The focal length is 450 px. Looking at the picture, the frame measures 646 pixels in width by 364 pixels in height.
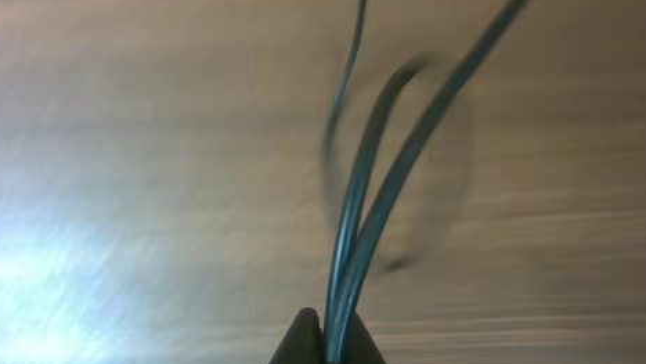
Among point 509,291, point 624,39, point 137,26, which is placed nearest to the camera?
point 509,291

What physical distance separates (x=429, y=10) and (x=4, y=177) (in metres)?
0.257

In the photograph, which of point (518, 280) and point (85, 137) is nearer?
point (518, 280)

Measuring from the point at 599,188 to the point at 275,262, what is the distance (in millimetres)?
162

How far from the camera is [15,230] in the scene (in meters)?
0.243

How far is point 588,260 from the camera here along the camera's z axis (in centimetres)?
20.7

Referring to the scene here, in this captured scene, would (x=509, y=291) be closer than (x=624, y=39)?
Yes

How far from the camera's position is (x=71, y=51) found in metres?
0.269

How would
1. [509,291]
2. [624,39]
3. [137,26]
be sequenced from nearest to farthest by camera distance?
[509,291], [624,39], [137,26]

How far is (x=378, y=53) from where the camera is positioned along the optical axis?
247 mm

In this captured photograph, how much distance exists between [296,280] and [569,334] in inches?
4.98

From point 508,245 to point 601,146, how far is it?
0.070 metres

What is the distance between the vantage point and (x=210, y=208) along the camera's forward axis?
0.234 m

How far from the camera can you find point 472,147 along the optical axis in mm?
227

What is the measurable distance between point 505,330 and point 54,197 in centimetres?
24.0

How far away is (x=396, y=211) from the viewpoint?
223 millimetres

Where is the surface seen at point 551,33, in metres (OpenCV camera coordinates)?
(0.125, -0.081, 0.239)

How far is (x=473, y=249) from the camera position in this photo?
21.5cm

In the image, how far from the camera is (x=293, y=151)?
238 millimetres

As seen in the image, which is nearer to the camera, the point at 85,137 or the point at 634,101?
the point at 634,101

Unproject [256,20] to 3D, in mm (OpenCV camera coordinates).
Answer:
(-39, -95, 261)

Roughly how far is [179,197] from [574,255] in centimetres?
19.8

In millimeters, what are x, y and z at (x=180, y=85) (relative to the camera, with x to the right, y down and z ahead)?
(-81, -55, 255)
